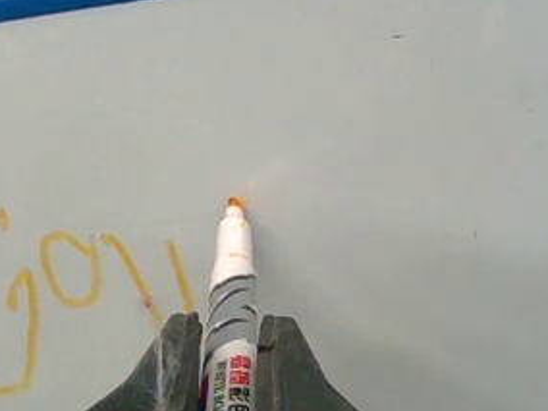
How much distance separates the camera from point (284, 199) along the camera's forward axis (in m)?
0.205

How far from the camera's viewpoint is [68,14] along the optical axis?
0.201m

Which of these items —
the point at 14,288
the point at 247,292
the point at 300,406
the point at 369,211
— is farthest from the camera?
the point at 14,288

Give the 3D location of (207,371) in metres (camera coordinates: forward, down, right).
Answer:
(0.123, 0.025, -0.010)

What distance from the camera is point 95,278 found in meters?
0.225

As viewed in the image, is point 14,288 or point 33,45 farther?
point 14,288

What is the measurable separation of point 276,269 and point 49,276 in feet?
0.211

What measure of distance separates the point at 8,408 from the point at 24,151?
81 millimetres

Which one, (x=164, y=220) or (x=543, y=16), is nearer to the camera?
(x=543, y=16)

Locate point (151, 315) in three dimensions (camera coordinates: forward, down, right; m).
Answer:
(0.225, 0.030, -0.033)

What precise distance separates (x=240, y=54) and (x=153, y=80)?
0.022m

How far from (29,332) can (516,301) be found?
133mm

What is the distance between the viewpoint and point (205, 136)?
0.205m

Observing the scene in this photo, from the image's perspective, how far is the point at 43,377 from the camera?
24.0 centimetres

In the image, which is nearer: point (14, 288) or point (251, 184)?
point (251, 184)

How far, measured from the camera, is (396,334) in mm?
210

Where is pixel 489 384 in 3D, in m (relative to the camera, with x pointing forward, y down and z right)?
(0.205, 0.044, 0.053)

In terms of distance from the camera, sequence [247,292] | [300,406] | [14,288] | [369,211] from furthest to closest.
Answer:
[14,288]
[369,211]
[247,292]
[300,406]

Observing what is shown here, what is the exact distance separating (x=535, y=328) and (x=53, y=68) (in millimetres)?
132

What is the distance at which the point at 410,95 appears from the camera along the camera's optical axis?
19.2cm

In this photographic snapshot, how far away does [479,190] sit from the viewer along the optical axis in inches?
7.63

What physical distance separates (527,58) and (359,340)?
3.17 inches

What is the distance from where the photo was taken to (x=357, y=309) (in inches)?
8.29
